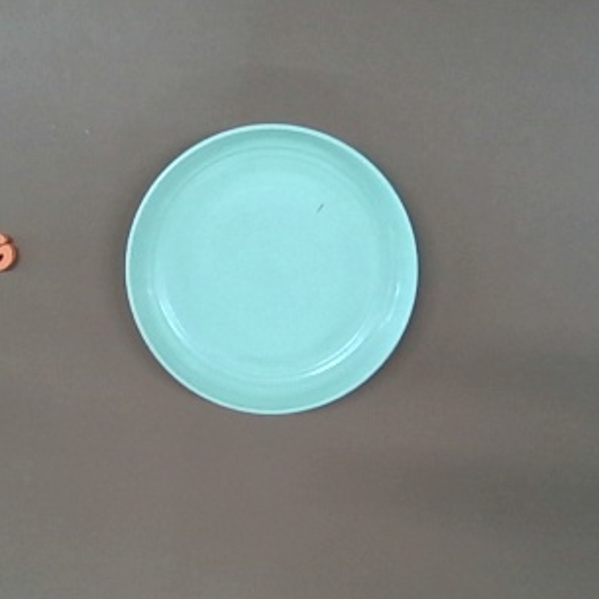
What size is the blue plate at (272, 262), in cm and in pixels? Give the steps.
Actual span ≈ 19.8 cm
Edges: (126, 269), (417, 269)
Span in pixels = 417 − 126 = 291 px
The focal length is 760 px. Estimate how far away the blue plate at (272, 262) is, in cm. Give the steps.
Depth = focal length × actual span / span in pixels = 760 × 19.8 / 291 = 51.7 cm
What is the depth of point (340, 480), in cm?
57.9
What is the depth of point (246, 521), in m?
0.595
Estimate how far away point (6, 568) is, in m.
0.624
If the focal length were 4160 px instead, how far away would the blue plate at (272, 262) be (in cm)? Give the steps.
Depth = focal length × actual span / span in pixels = 4160 × 19.8 / 291 = 283.1 cm
